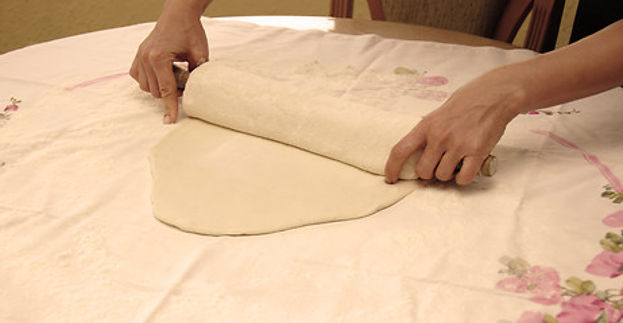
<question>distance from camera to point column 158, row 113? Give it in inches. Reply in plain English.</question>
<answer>Maybe 50.2 inches.</answer>
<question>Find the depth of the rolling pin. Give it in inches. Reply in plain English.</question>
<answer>Its depth is about 42.2 inches.</answer>
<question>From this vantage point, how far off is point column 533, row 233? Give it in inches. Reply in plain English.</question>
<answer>It's roughly 39.6 inches from the lens.</answer>
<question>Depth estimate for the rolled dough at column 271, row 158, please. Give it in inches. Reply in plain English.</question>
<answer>I'd say 45.2 inches.</answer>
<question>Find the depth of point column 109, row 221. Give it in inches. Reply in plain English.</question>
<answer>Its depth is about 40.5 inches.</answer>
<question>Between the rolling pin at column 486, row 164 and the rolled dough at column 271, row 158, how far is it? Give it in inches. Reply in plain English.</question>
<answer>I'd say 10.5 inches.</answer>
